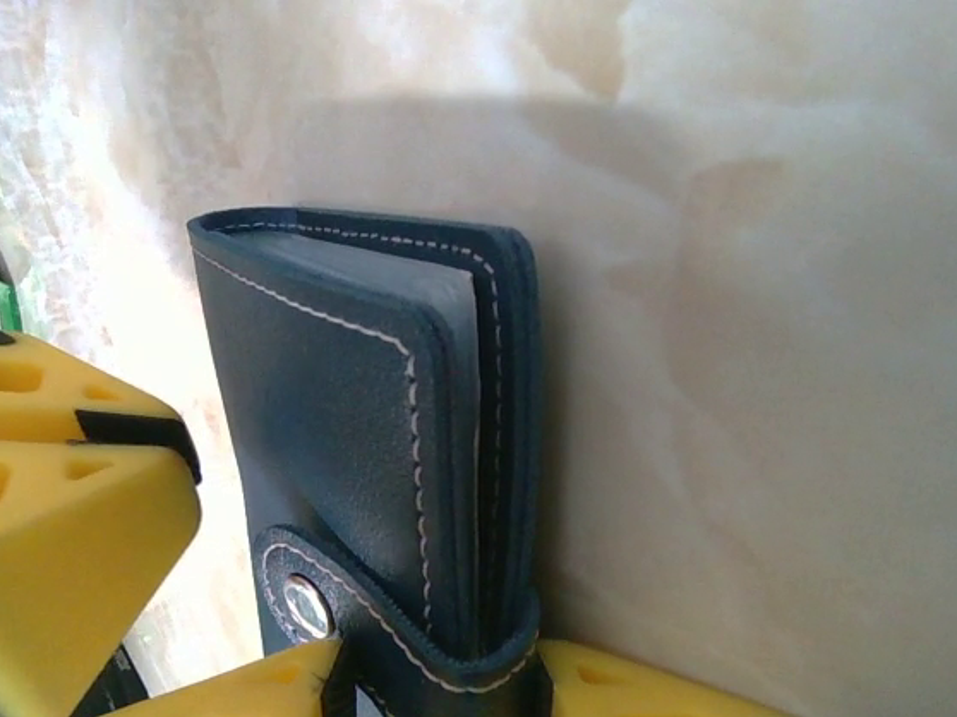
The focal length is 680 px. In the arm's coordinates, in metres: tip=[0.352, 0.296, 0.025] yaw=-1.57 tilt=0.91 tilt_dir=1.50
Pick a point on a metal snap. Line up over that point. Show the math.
Metal snap: at (302, 601)
Going straight down, the gripper lands at: (440, 674)
Offset right in the image ~ -0.024 m
Offset up in the image ~ 0.002 m
Image right, in the arm's axes = (cos(yaw), sin(yaw)) = (cos(-1.57), sin(-1.57)) = (0.001, -1.000)
Image up, in the arm's axes = (-sin(yaw), cos(yaw)) = (1.000, 0.001)
Move = offset right * image right + offset up * image up = -0.024 * (0.001, -1.000) + 0.002 * (1.000, 0.001) = (0.002, 0.024) m
Goal = tip + move = (0.352, 0.296) + (0.002, 0.024) = (0.354, 0.320) m
Distance to move = sqrt(0.002**2 + 0.024**2) = 0.024 m
Already lined up (within 0.02 m)? 0.024 >= 0.02, so no
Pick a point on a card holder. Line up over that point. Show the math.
Card holder: at (335, 414)
Going straight down, the gripper lands at: (440, 674)
Offset right in the image ~ -0.012 m
Offset up in the image ~ 0.037 m
Image right, in the arm's axes = (cos(yaw), sin(yaw)) = (cos(-1.57), sin(-1.57)) = (0.001, -1.000)
Image up, in the arm's axes = (-sin(yaw), cos(yaw)) = (1.000, 0.001)
Move = offset right * image right + offset up * image up = -0.012 * (0.001, -1.000) + 0.037 * (1.000, 0.001) = (0.037, 0.012) m
Goal = tip + move = (0.352, 0.296) + (0.037, 0.012) = (0.389, 0.308) m
Distance to move = sqrt(0.037**2 + 0.012**2) = 0.039 m
Already lined up (within 0.02 m)? 0.039 >= 0.02, so no
